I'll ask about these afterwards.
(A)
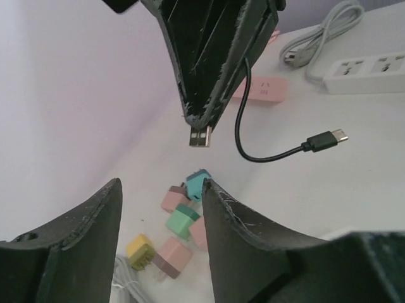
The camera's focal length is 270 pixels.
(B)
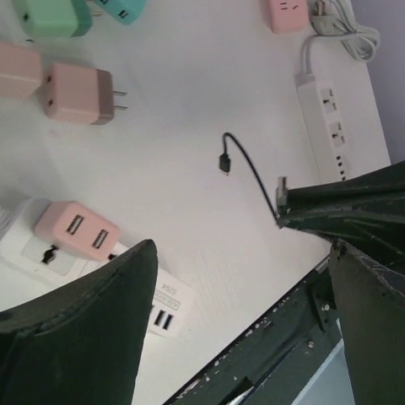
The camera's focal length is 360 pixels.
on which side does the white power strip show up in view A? right
